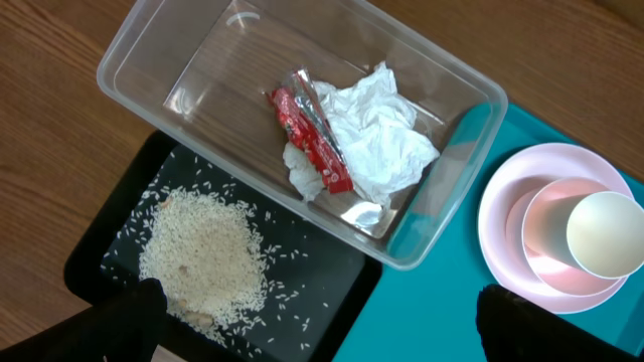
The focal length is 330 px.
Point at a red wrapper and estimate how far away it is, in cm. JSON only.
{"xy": [294, 97], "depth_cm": 32.2}
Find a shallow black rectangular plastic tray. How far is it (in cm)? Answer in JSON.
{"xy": [338, 273], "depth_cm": 36.2}
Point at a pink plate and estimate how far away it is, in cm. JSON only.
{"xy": [546, 162], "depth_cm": 37.2}
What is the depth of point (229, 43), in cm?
37.4
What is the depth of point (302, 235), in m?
0.36
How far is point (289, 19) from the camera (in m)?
0.38
